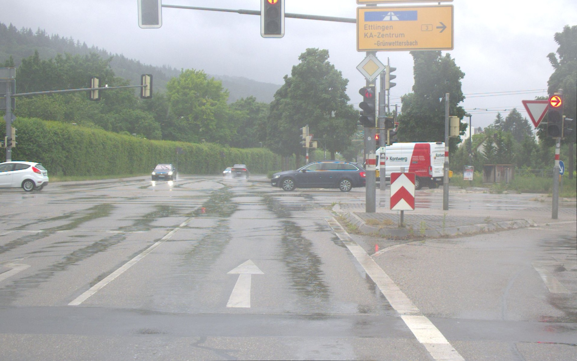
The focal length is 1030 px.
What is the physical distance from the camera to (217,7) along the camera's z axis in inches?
1102

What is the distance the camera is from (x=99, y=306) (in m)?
10.5

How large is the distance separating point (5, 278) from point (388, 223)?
10100 millimetres

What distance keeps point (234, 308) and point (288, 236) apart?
32.4ft

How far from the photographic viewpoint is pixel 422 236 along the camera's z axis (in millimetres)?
20392

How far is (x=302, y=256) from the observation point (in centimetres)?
2076

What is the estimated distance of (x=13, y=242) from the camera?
17.5m

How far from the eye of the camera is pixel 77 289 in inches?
456

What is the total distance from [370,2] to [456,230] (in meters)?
9.19

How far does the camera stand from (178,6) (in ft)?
91.7

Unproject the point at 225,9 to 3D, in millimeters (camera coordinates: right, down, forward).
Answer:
(-1665, -4532, 28078)

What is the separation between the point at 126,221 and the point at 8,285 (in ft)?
37.2

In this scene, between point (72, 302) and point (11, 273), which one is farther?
point (11, 273)

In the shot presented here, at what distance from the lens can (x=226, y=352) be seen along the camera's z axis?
818 centimetres

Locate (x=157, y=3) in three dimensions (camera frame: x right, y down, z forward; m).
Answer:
(-3.49, -4.65, 27.77)

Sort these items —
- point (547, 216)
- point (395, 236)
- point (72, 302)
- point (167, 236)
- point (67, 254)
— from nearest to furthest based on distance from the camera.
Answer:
point (72, 302) → point (67, 254) → point (167, 236) → point (395, 236) → point (547, 216)

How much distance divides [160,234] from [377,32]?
10.5 metres

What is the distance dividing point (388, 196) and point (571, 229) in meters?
5.65

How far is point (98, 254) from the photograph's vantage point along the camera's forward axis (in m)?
15.8

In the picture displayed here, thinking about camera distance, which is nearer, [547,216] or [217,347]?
[217,347]

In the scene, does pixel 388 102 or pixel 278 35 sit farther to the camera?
pixel 278 35

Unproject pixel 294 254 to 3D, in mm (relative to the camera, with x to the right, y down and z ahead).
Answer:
(171, 1538, 20707)

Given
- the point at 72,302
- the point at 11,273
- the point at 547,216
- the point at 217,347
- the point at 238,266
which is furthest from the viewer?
the point at 547,216
